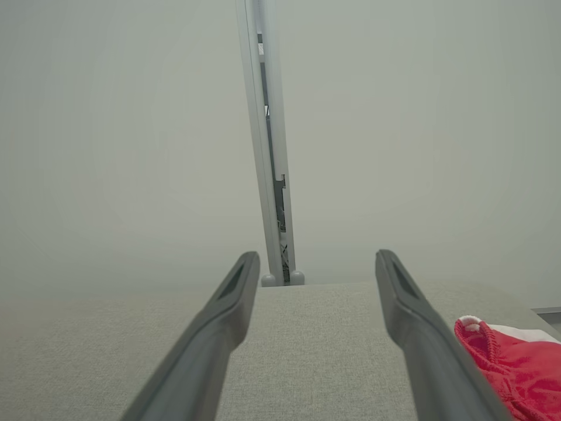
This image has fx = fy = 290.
Between the spot at pixel 358,62 and the folded garment seen at 530,369, the more distant from the lens is the spot at pixel 358,62.
The estimated depth of the spot at pixel 194,31 from the camera is 63 centimeters.
From the lens, the spot at pixel 546,258 is about 69 centimeters away.
As the crow flies, the spot at pixel 527,245 to the folded garment seen at 530,369 is 66 centimeters.
Of the spot at pixel 316,290 and the spot at pixel 527,245, nearest the camera position is the spot at pixel 316,290.
The z-distance from the camera to the spot at pixel 178,224 is 75 centimeters.
In this image, the depth of the spot at pixel 140,65 is roughly 66 centimeters.
As the crow flies, the spot at pixel 194,31 to the spot at pixel 546,258 is 103 centimeters.
